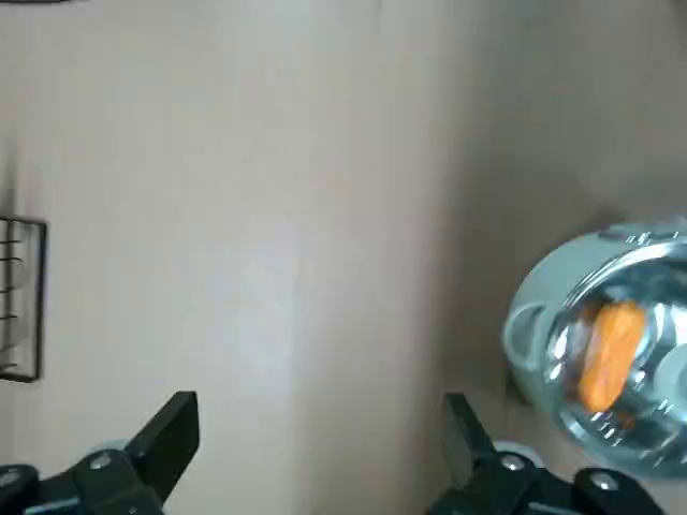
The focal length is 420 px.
front-most of the spot at pixel [541, 489], the spot at pixel [114, 90]	the spot at pixel [541, 489]
the spot at pixel [91, 291] distance from the spot at pixel [557, 151]	63.9 cm
the pot camera distance	41.3 cm
